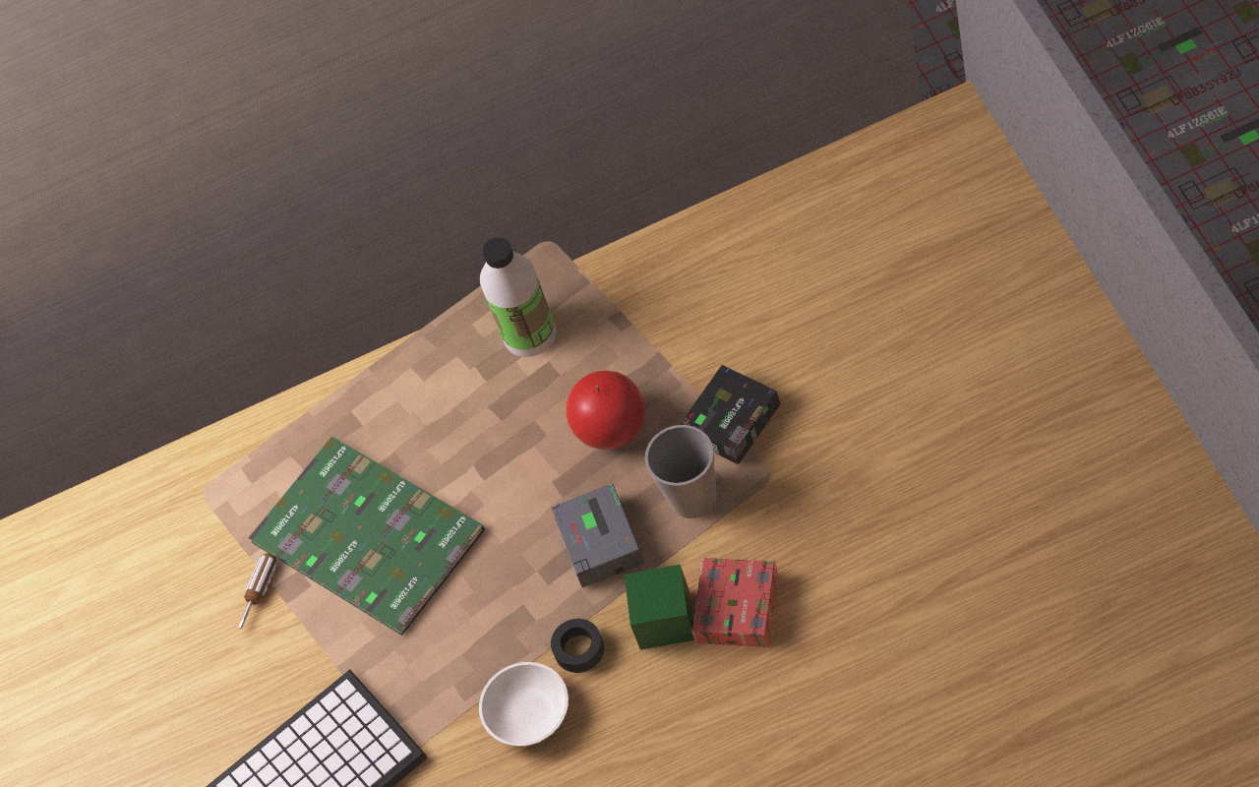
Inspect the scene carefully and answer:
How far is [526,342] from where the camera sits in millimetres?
3088

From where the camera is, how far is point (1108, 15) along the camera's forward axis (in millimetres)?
3957

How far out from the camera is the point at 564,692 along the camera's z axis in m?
2.874

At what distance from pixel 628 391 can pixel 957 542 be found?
374mm

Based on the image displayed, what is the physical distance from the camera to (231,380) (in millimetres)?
3481

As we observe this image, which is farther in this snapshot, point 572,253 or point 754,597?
point 572,253

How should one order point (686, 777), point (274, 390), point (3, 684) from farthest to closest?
point (274, 390) → point (3, 684) → point (686, 777)

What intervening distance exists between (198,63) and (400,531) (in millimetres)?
536

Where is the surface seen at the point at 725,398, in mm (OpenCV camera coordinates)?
(100, 6, 3008)

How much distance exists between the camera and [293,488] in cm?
306.7

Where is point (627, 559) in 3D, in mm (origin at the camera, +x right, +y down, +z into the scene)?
(-2, 169, 2939)

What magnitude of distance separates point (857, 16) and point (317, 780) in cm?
114.4

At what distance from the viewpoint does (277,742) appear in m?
2.912

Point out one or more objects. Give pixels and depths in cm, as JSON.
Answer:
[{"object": "book", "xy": [367, 534], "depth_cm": 302.2}, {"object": "bottle", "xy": [516, 299], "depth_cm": 301.8}]

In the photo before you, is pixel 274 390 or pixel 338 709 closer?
pixel 338 709

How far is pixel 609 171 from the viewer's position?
3.454m

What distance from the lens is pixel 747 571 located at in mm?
2902

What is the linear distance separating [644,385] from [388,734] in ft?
1.541
